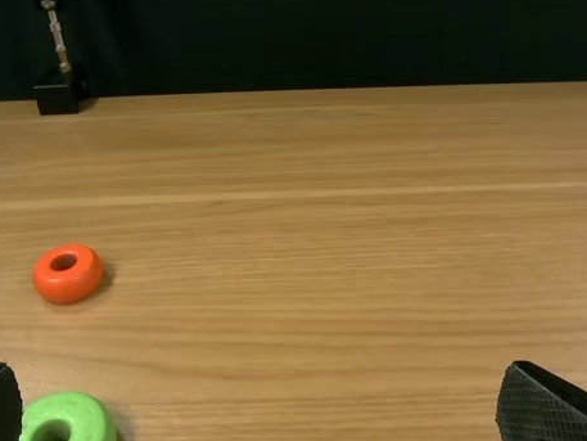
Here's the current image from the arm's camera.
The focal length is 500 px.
Depth to the point at (337,181), please. Measure in mm. A rough figure will do.
Depth: 434 mm.
What depth does the camera see the point at (154,391) at, in mm? A rough figure will do.
261 mm from the camera.
Seen from the camera, which is farther off, the point at (135,341) or the point at (87,153)?
The point at (87,153) is the farther one.
The point at (263,187): more than 200 mm from the lens or not? (Y/N)
Y
What's the range from the camera to the point at (563,88), in mm? A rough figure will do.
Around 608 mm.
If I'm looking through this camera, how far away is the point at (540,162), in mm? A rough figure will do.
I'd say 462 mm.
For the log: distance between the point at (263,187) and the point at (337,181), in mm? A rough figure will do.
About 63 mm, straight-line.
What's the distance between the point at (563,88) and the point at (540,162), in mm? A rough figure will do.
Roughly 205 mm in a straight line.
